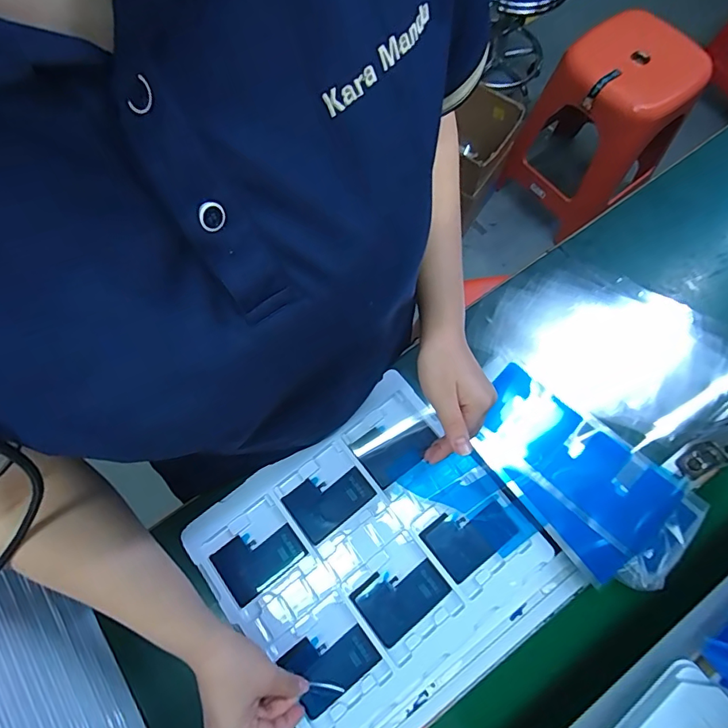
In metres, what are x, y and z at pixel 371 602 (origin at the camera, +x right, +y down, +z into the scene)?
(0.008, 0.258, 0.490)

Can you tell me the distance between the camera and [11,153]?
5.84 inches

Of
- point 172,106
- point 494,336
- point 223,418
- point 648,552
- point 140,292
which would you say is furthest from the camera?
point 494,336

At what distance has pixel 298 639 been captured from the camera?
0.48m

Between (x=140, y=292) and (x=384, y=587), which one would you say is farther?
(x=384, y=587)

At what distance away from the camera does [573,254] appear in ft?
2.10

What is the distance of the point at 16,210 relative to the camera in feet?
0.52

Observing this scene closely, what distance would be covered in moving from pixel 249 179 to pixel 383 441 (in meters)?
0.41

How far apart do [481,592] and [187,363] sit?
41.7 cm

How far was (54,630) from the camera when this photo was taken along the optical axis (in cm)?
43.7

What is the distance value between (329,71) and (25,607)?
0.52m

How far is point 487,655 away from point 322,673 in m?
0.18

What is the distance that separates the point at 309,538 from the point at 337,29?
471 mm

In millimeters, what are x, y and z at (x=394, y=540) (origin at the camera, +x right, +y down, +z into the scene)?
(34, 199, 513)

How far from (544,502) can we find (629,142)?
3.206ft

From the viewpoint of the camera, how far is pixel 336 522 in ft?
1.71

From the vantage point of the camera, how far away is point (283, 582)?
19.69 inches

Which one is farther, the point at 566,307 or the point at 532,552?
the point at 566,307

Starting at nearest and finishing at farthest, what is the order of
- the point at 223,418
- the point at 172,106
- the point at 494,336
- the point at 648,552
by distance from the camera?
the point at 172,106
the point at 223,418
the point at 648,552
the point at 494,336

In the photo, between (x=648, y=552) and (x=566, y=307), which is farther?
(x=566, y=307)

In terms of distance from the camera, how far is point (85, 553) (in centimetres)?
35.6

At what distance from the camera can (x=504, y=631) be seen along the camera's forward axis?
490 mm

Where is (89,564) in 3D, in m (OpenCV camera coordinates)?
(-0.216, 0.159, 0.359)
